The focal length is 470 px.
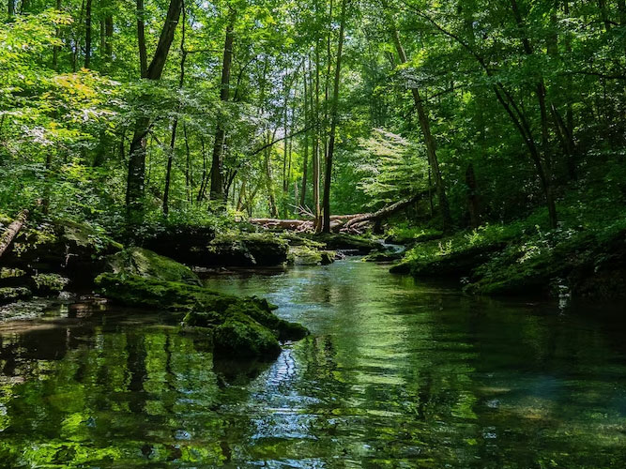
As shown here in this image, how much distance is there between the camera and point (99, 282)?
28.1 ft

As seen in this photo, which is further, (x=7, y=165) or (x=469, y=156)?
(x=469, y=156)

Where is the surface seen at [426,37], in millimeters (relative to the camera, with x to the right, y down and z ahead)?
(3230, -5622, 13310)

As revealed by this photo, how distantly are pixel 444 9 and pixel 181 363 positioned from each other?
11519mm

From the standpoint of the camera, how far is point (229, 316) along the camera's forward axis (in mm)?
6045

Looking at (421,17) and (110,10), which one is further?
(110,10)

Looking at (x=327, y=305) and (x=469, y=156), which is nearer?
(x=327, y=305)

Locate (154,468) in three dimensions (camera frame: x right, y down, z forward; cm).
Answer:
(-86, 127, 252)

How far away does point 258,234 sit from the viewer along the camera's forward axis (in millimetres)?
17677

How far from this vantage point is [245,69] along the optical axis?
20681mm

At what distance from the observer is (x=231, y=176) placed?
19.6 meters

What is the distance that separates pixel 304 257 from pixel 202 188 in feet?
17.4

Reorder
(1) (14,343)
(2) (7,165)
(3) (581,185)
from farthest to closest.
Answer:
(3) (581,185) → (2) (7,165) → (1) (14,343)

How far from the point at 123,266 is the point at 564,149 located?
1547 cm

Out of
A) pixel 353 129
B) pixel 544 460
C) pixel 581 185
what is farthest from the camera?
pixel 353 129

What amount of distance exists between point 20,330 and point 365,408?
483 cm

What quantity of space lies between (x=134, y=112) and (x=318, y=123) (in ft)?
31.8

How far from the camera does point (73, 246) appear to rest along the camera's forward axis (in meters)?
9.03

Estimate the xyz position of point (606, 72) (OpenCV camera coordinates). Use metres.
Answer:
(6.74, -3.72, 10.79)

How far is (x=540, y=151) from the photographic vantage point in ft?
50.8

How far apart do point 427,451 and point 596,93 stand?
684 inches

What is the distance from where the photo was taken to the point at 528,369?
4776 millimetres

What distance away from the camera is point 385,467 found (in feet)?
8.75
